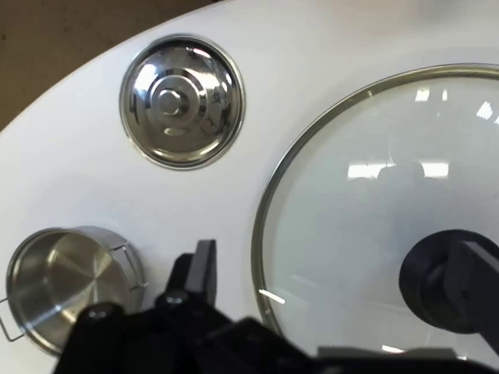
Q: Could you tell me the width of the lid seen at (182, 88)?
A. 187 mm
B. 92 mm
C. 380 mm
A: B. 92 mm
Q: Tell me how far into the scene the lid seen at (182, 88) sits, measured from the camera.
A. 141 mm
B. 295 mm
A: B. 295 mm
